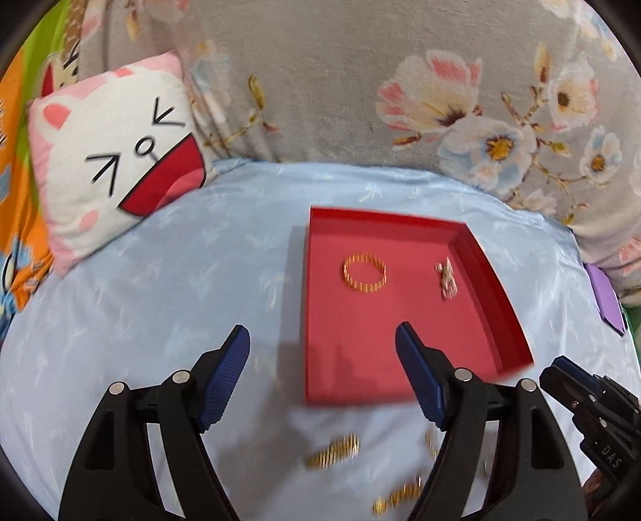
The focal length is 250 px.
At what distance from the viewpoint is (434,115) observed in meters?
0.352

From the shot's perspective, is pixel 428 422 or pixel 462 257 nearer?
pixel 428 422

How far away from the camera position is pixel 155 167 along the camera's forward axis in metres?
0.315

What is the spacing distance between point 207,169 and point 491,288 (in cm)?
51.3

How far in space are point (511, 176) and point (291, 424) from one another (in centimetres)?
59.5

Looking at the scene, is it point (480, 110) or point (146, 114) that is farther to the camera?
point (480, 110)

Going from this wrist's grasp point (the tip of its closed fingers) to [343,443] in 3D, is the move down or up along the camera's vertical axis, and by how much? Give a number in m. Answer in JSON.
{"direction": "down", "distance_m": 0.121}

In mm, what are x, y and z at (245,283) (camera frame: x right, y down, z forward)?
(-90, 28, 285)

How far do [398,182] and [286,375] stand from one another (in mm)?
383

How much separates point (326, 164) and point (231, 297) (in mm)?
313

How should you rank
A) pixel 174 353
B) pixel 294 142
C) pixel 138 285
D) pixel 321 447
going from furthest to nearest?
pixel 294 142, pixel 138 285, pixel 174 353, pixel 321 447

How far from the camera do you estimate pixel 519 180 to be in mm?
400

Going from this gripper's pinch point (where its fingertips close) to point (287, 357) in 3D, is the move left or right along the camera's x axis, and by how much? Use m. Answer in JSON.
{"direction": "left", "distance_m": 0.032}

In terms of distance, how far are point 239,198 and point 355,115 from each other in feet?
0.829

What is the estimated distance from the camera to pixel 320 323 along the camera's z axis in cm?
25.5

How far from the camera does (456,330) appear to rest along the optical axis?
0.849 feet

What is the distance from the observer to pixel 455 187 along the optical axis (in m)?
0.433

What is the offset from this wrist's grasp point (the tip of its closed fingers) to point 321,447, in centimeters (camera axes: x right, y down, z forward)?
(0.1, 12.3, 3.3)

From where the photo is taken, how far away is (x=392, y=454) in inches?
6.28

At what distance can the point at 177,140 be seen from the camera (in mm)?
337

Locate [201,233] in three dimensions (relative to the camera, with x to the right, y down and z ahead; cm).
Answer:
(-17.7, -3.9, 33.6)

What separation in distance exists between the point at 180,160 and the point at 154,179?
6.0 centimetres

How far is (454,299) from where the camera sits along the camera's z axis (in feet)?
0.955

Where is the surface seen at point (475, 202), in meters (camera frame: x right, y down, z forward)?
(0.311, -0.115, 0.416)

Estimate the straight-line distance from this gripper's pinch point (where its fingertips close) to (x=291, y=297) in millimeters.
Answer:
150

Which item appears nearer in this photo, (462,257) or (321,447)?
(321,447)

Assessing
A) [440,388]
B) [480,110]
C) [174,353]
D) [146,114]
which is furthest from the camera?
[480,110]
